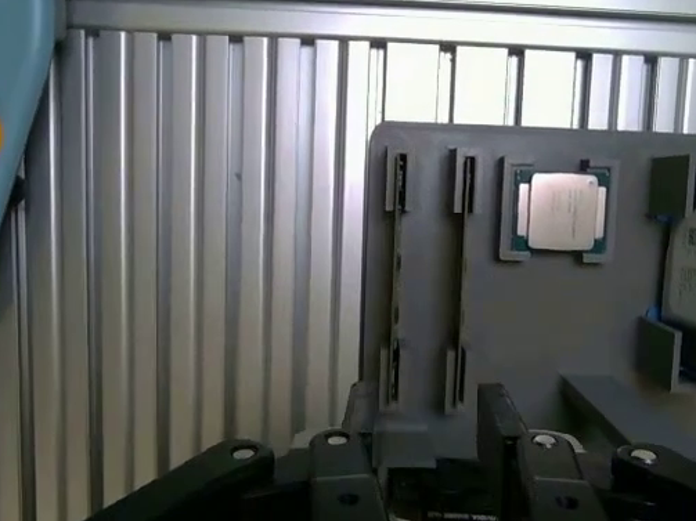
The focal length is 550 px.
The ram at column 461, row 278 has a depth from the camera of 12.0 in.
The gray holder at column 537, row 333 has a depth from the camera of 12.4 in.
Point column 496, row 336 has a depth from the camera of 12.4 in.
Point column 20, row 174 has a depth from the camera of 12.5 in.
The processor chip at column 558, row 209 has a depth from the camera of 11.5 in.
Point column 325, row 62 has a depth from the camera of 12.2 in.
